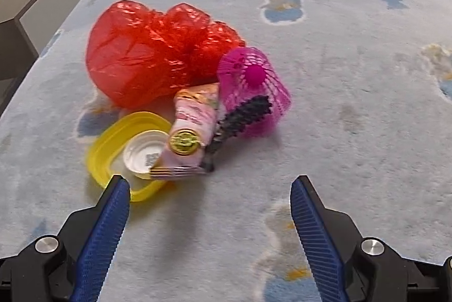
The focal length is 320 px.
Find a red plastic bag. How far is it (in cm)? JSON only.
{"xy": [144, 54], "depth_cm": 27.2}
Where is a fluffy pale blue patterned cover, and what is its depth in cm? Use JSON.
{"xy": [430, 122], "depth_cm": 21.8}
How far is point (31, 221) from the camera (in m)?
0.228
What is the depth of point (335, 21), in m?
0.333
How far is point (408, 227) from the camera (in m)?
0.169
